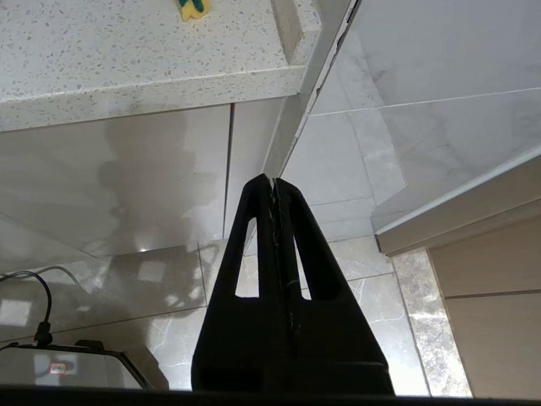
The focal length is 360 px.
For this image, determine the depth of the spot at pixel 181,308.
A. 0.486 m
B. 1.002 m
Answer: B
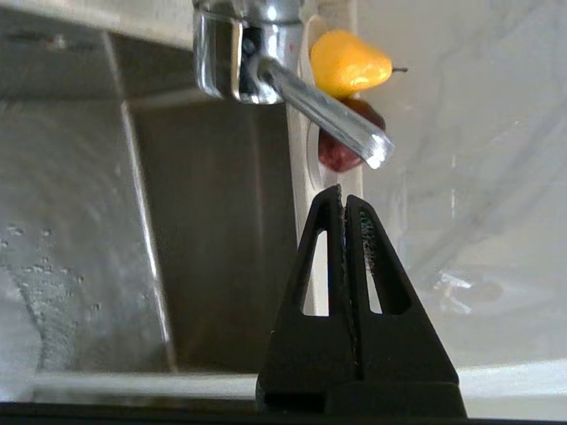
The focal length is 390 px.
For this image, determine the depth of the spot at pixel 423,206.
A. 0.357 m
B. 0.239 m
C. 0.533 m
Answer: C
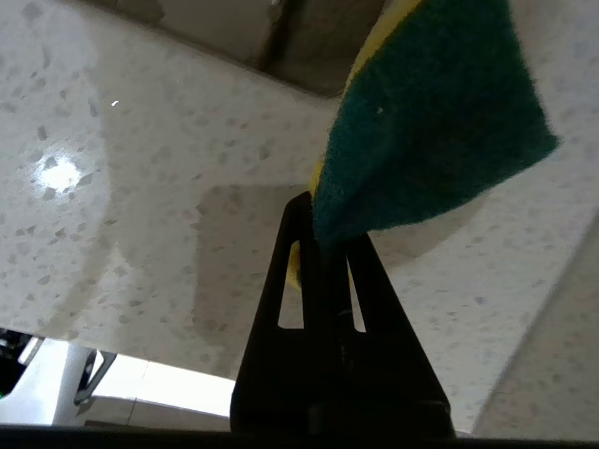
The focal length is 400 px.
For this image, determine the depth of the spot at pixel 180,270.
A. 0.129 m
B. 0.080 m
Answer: A
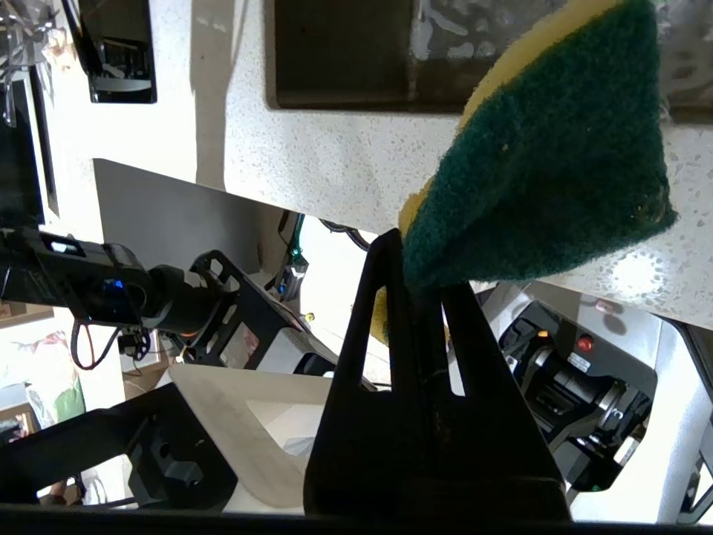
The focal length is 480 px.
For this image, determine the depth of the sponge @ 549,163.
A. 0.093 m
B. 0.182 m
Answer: A
